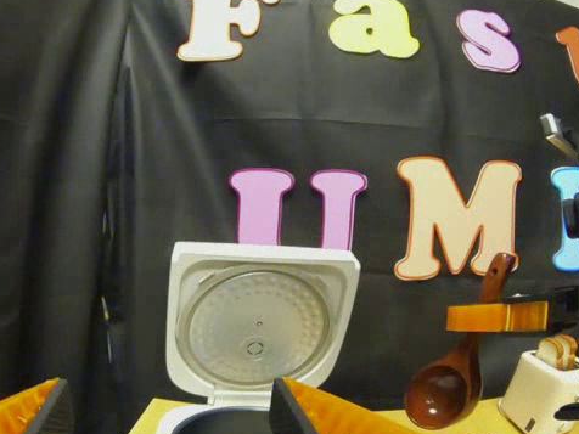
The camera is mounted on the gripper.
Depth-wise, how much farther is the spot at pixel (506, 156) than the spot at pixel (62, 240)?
8.8 in
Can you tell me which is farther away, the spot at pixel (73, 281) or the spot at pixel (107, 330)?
The spot at pixel (107, 330)
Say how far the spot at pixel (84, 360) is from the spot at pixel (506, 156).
46.6 in
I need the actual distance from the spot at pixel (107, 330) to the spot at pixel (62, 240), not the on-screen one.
11.9 in
